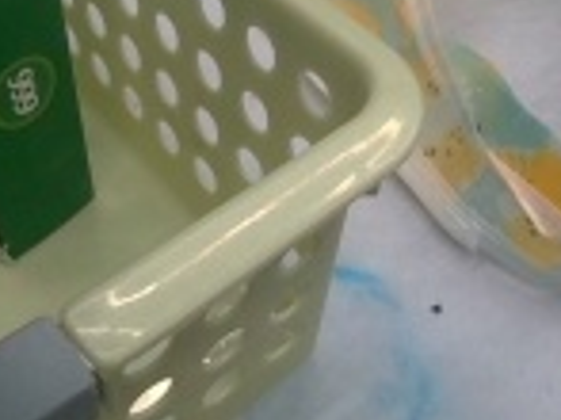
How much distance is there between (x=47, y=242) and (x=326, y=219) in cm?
11.1

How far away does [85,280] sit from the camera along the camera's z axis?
19.9 centimetres

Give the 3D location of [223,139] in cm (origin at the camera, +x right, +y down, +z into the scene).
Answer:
(-1.2, -1.5, 17.9)

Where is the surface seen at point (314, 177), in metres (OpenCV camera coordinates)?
(0.005, -0.005, 0.114)

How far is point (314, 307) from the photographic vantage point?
0.548 feet

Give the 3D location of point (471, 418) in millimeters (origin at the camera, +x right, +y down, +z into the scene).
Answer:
(42, 46, 184)

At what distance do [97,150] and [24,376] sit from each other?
13.4cm

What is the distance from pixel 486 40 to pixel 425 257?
0.091 metres

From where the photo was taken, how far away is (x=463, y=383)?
18.9 centimetres

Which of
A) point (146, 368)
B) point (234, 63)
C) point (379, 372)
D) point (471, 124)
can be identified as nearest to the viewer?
point (146, 368)

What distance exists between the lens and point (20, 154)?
0.597 ft

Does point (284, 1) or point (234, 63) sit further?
point (234, 63)

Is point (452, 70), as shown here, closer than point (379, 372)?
No

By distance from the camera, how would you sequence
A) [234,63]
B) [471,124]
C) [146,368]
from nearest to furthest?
[146,368], [234,63], [471,124]

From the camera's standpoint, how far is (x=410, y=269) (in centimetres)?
20.7

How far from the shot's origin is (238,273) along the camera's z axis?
10.6 centimetres

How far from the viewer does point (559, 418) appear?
185mm

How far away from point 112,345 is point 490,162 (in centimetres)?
15.0

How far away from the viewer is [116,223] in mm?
209

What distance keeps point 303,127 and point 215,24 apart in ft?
0.091

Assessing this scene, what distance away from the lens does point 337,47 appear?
0.134 meters

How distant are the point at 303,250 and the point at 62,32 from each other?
70 mm

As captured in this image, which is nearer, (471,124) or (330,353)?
(330,353)
